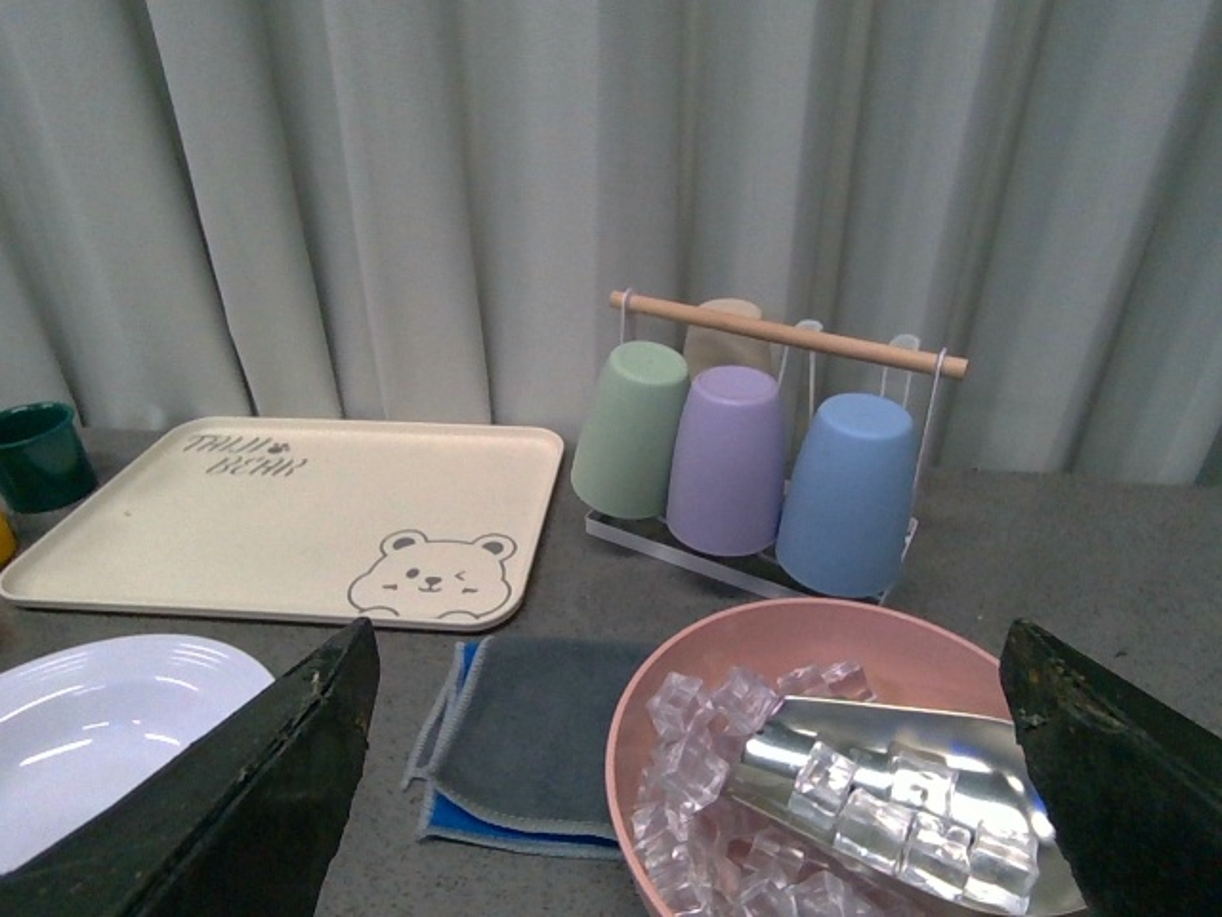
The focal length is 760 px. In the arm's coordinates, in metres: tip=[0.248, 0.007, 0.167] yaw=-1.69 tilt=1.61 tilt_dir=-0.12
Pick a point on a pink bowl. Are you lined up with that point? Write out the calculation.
Pink bowl: pixel (919, 667)
Where the gripper would land if lowered straight down: below the image
Error right in the image ≈ 0.137 m
Error up in the image ≈ 0.208 m
Image right, in the arm's axes = (cos(yaw), sin(yaw)) = (cos(-1.69), sin(-1.69)) = (-0.119, -0.993)
Image up, in the arm's axes = (-sin(yaw), cos(yaw)) = (0.993, -0.119)
Move = error right × image right + error up × image up = 0.137 × (-0.119, -0.993) + 0.208 × (0.993, -0.119) = (0.190, -0.161) m
Target = tip + move = (0.248, 0.007) + (0.190, -0.161) = (0.438, -0.154) m
Distance to move = √(0.190² + (-0.161)²) = 0.249 m
Lined up (within 0.02 m)? 0.249 ≥ 0.02, so no
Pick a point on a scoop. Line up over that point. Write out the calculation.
Scoop: pixel (995, 791)
Where the gripper would land if lowered straight down: below the image
Error right in the image ≈ 0.135 m
Error up in the image ≈ 0.123 m
Image right, in the arm's axes = (cos(yaw), sin(yaw)) = (cos(-1.69), sin(-1.69)) = (-0.119, -0.993)
Image up, in the arm's axes = (-sin(yaw), cos(yaw)) = (0.993, -0.119)
Move = error right × image right + error up × image up = 0.135 × (-0.119, -0.993) + 0.123 × (0.993, -0.119) = (0.106, -0.149) m
Target = tip + move = (0.248, 0.007) + (0.106, -0.149) = (0.354, -0.142) m
Distance to move = √(0.106² + (-0.149)²) = 0.183 m
Lined up before moving (within 0.02 m)? 0.183 ≥ 0.02, so no
